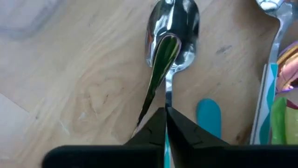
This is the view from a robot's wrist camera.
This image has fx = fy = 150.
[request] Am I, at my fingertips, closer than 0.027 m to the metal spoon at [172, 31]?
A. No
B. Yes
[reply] A
